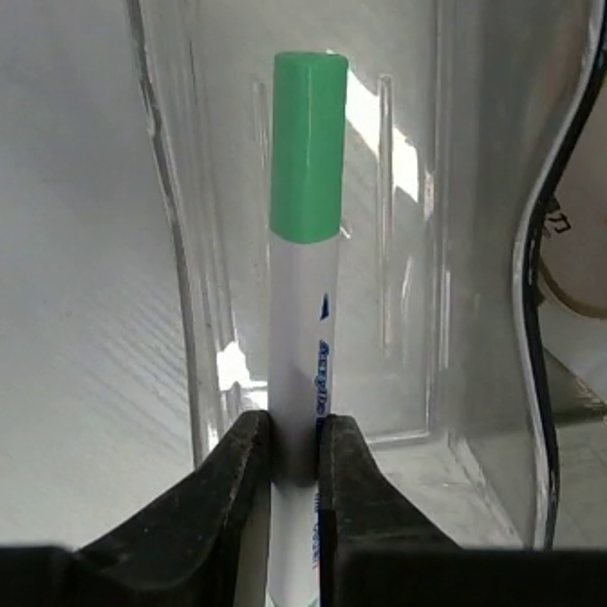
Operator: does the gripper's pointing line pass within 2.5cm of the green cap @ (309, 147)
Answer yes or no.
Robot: no
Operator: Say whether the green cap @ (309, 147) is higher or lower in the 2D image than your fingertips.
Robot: higher
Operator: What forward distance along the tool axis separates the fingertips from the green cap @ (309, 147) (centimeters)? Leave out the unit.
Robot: 1.9
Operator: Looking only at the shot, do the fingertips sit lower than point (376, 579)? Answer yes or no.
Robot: no
